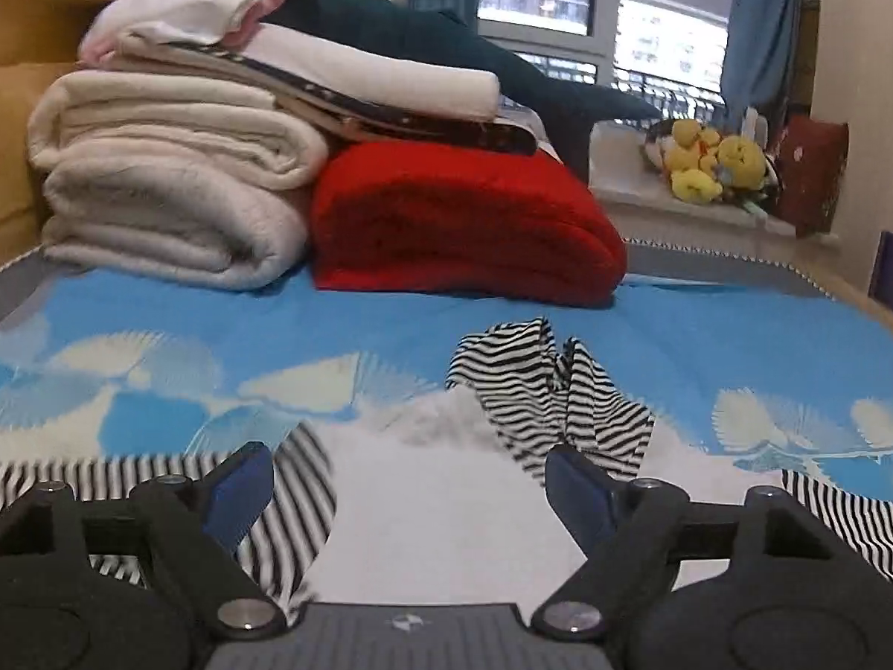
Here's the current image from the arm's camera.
breadth of the red cloth at pixel x=403, y=216 = 25.9 centimetres
3D dist the red cloth at pixel x=403, y=216 to the small black-and-white striped garment at pixel x=544, y=397 = 40.7 centimetres
the red cloth at pixel x=403, y=216 longest visible dimension = 55.1 centimetres
farther from lens, the red cloth at pixel x=403, y=216 or the small black-and-white striped garment at pixel x=544, y=397 = The red cloth
